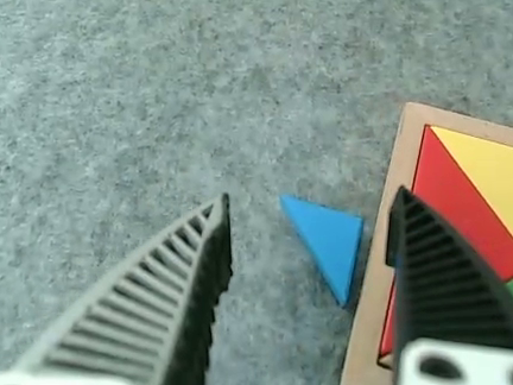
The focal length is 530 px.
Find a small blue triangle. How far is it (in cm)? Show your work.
Position in the image: (330, 233)
Edge pixels: (311, 252), (362, 221)
Span in the image = √((362 − 311)² + (252 − 221)²) = 60 px
Physical span ≈ 2.4 cm
Depth = focal length × physical span / span in the image = 530 × 2.4 / 60 = 21.2 cm
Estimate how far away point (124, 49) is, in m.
0.258
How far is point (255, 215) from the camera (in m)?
0.219
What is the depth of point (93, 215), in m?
0.217
